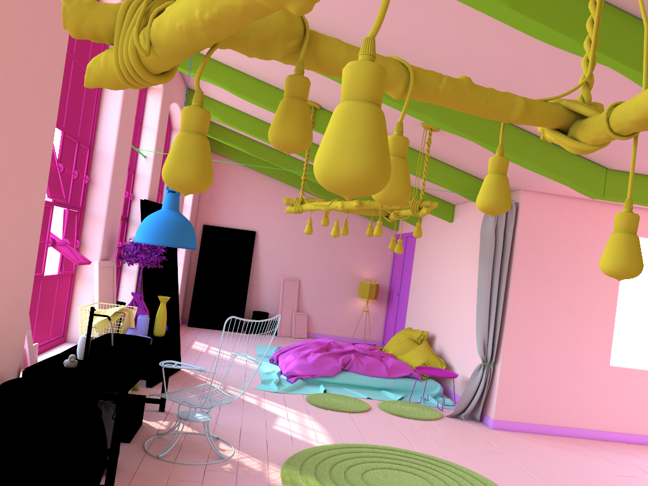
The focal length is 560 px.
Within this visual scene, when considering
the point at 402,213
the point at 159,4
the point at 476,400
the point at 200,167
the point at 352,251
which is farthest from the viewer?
the point at 352,251

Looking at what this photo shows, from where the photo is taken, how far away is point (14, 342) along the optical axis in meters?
3.45

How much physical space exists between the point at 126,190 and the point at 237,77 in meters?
1.89

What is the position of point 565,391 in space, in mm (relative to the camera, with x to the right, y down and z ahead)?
(2968, 1745, 6900)

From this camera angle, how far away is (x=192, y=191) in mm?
1113

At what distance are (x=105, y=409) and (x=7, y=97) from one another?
2247 millimetres

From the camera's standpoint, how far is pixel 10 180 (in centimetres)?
310

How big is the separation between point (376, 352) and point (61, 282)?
5203mm

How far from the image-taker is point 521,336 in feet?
22.4

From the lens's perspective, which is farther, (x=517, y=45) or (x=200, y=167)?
(x=517, y=45)

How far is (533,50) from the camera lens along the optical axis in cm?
375

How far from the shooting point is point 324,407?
21.9ft

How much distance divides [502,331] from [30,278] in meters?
5.29

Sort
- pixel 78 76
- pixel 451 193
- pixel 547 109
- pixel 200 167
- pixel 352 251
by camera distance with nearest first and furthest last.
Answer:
pixel 200 167
pixel 547 109
pixel 78 76
pixel 451 193
pixel 352 251

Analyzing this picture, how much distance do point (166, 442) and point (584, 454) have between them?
4493mm

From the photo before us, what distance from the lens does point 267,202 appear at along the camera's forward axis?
12.5 metres

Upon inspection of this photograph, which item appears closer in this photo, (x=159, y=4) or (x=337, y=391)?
(x=159, y=4)

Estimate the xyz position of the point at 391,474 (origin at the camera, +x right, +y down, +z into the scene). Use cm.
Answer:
(56, 188, 468)

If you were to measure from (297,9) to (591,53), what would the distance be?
120cm

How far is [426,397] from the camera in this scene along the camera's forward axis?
316 inches

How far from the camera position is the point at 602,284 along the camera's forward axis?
6.97 m

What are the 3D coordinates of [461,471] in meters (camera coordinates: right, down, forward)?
(1.22, 1.97, 4.98)
